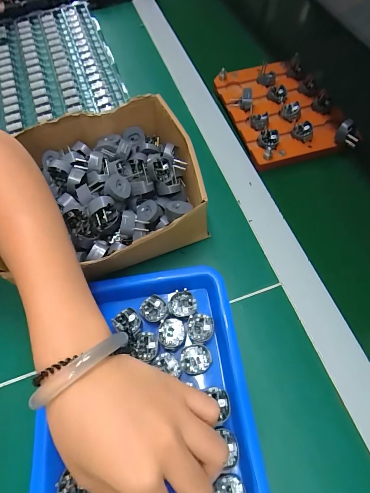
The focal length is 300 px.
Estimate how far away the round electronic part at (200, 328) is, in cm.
28.4
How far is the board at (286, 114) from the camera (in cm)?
41.7
